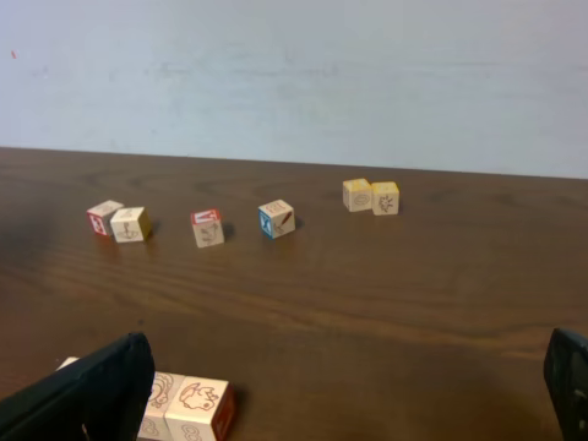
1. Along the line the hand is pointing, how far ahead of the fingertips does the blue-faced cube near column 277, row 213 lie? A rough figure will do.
roughly 13 inches
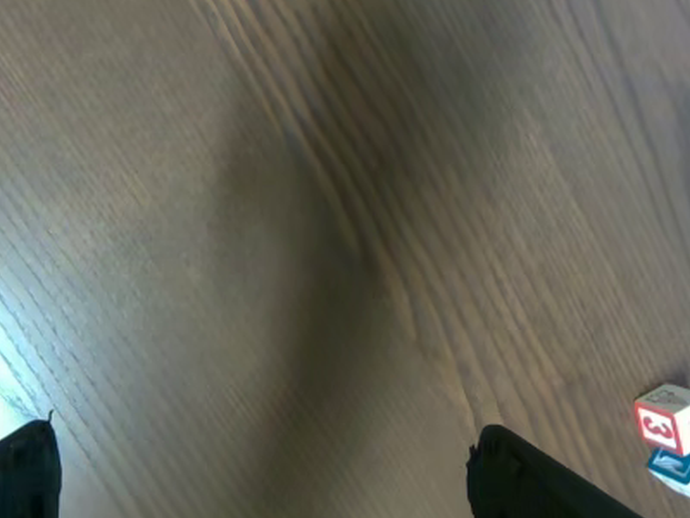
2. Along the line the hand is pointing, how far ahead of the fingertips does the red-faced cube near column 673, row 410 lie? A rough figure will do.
roughly 8 inches
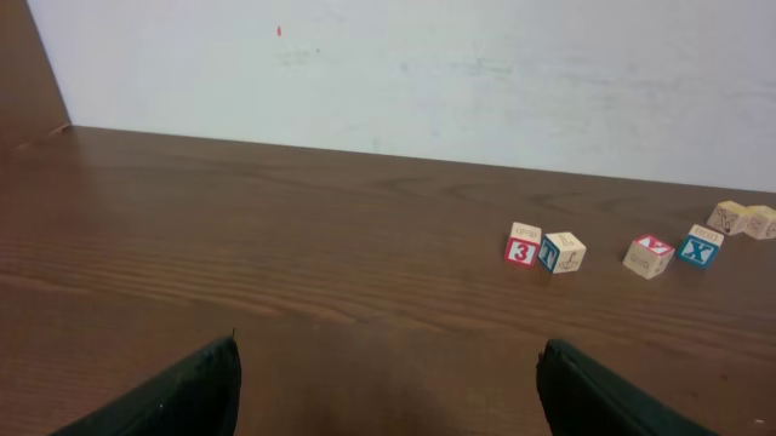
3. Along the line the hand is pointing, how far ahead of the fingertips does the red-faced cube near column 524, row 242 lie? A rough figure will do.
roughly 11 inches
